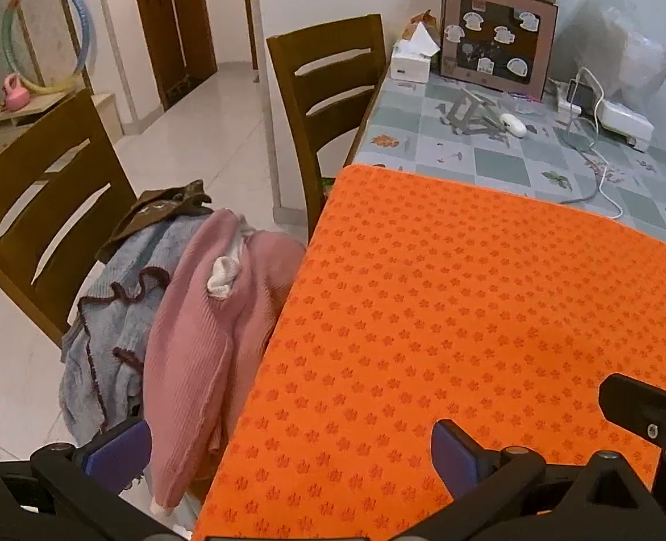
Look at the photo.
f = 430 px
For this image, determine the depth of pixel (499,50). In cm, please. Round it.
Answer:
Maybe 87 cm.
Which one is closer up, pixel (240,278) or pixel (212,173)?
Answer:
It's pixel (240,278).
Give the depth of pixel (272,136) relative to the camera. In cm, please. Round it.
Answer:
Roughly 150 cm from the viewpoint.
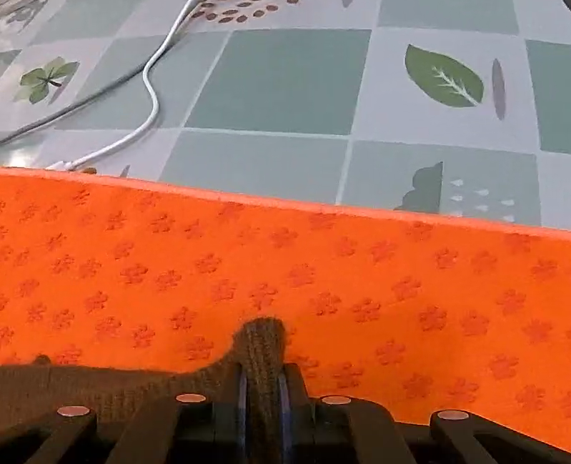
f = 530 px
For this image, determine the depth of pixel (509,125). In cm, please. Round it.
Answer:
Maybe 26 cm.
Which one is closer up, pixel (81,176) or pixel (553,359)?
Answer:
It's pixel (553,359).
Give the depth of pixel (344,214) relative to the camera. In cm, please. Round it.
Answer:
Roughly 24 cm from the viewpoint.
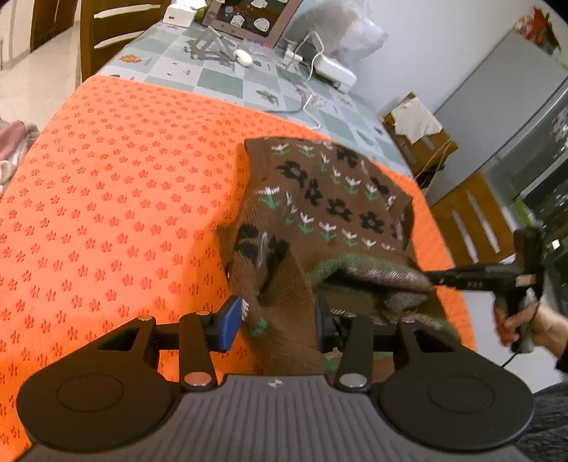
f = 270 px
For this image, determine the depth of pixel (479,221). In cm, please. Round it.
Answer:
Maybe 93 cm.
Which one is closer up, pixel (65,160) or pixel (203,322)?
Answer:
It's pixel (203,322).
Give the depth of pixel (369,150) relative to the camera. In cm, please. Round it.
Answer:
Roughly 61 cm from the viewpoint.
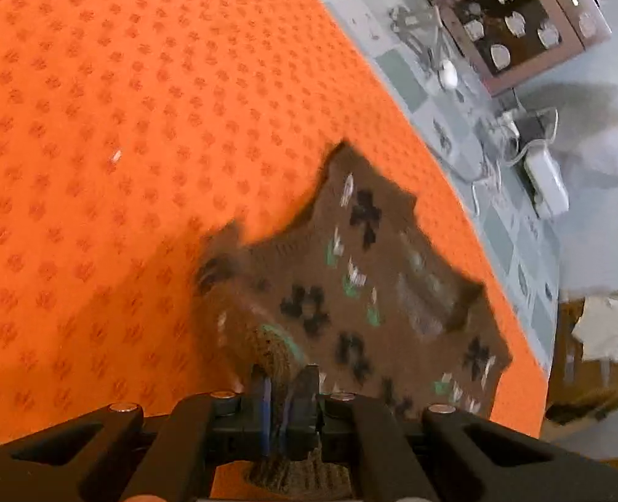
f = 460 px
For this image, determine the depth of pixel (337,140). In cm, please. Round it.
Answer:
Maybe 45 cm.
Which one is closer up, pixel (170,310) or pixel (601,413)?
Answer:
It's pixel (170,310).
Give the depth of pixel (548,80) relative to the camera. In cm, please. Round it.
Answer:
Roughly 108 cm from the viewpoint.
